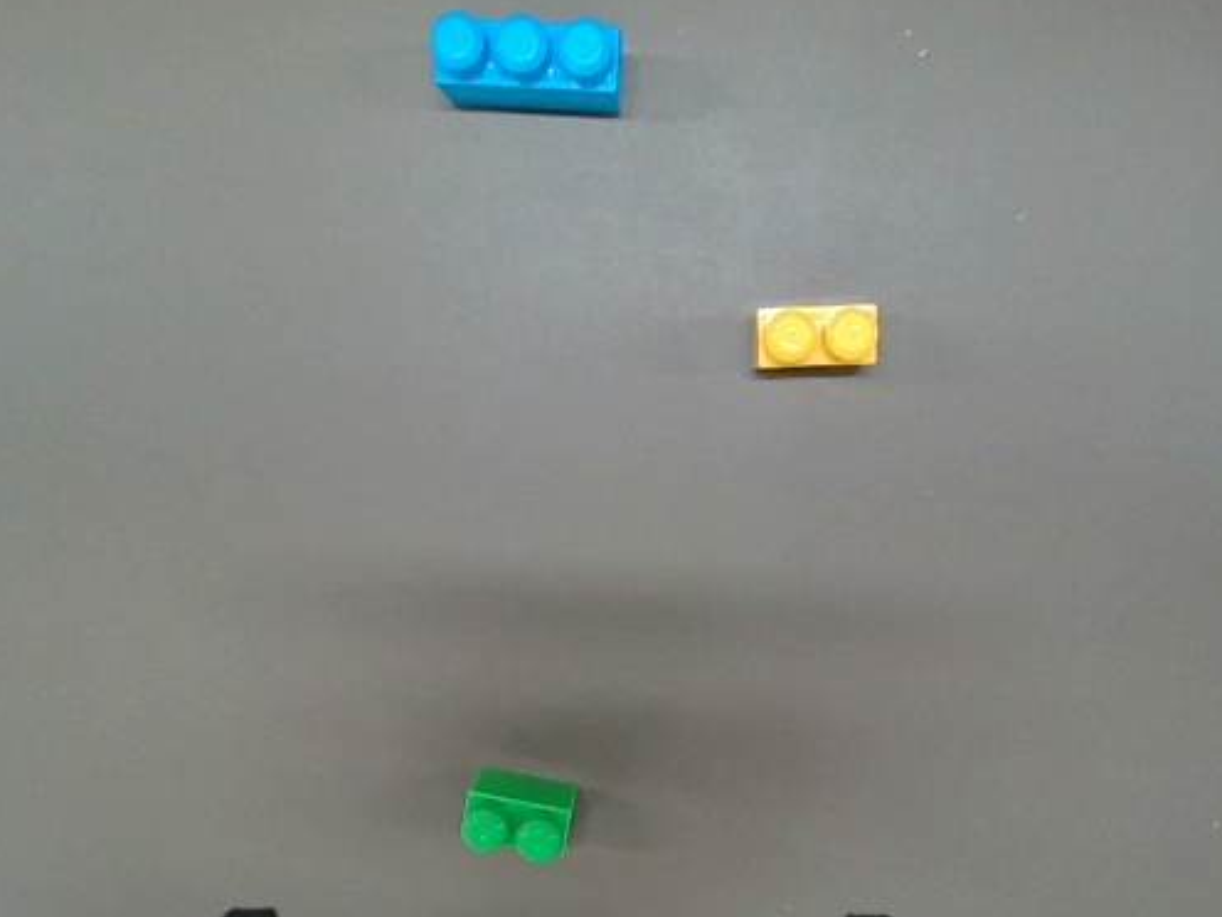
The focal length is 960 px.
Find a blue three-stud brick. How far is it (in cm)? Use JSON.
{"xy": [530, 60], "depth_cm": 46.7}
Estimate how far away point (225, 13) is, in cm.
51.2
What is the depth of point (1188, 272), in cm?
52.0
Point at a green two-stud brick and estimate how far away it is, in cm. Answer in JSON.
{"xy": [523, 814], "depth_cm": 55.9}
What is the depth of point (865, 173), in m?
0.517
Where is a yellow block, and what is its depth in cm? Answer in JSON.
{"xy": [816, 338], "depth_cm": 49.1}
